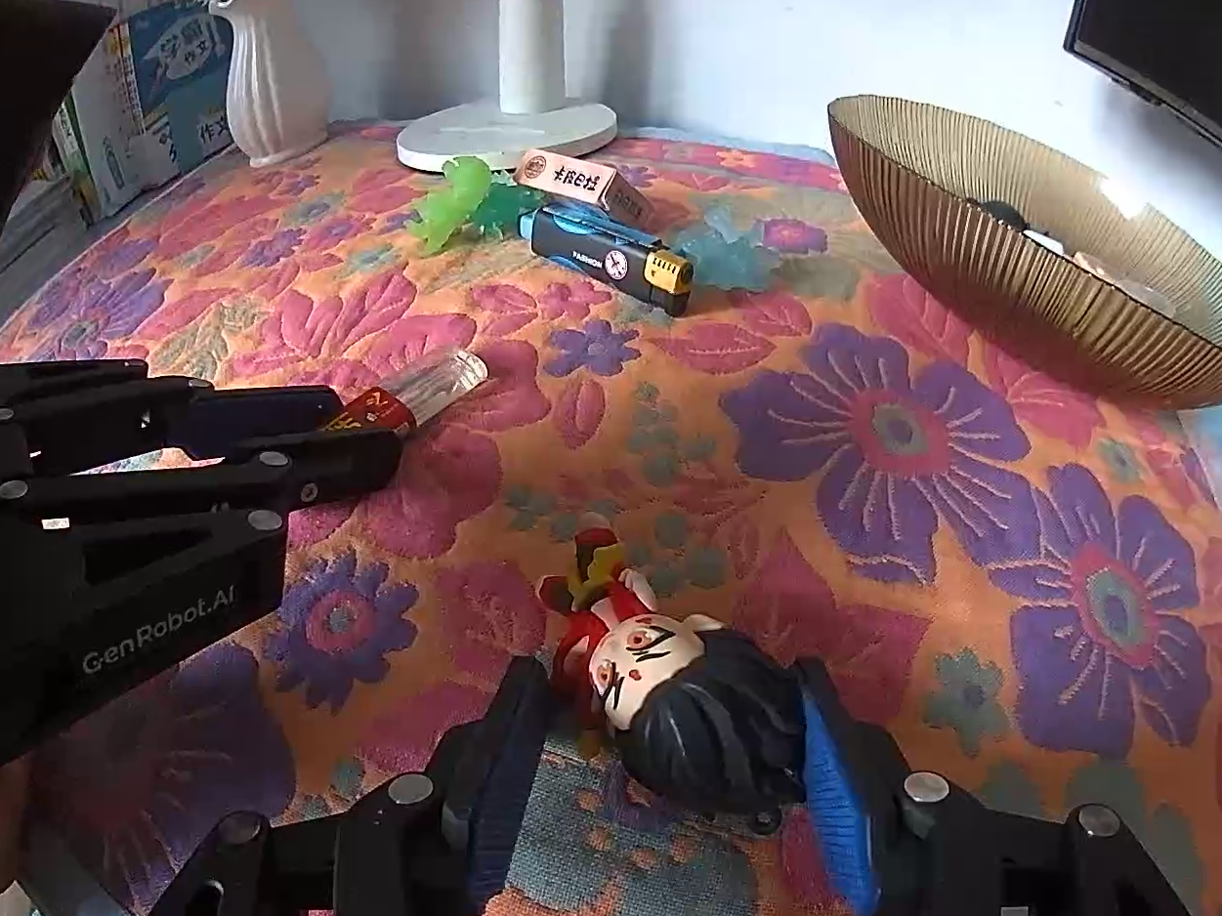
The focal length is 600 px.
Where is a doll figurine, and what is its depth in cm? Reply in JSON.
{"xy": [698, 713], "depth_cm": 9.9}
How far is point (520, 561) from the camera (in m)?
0.148
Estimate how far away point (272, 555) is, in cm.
9.1
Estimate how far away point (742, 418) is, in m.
0.187
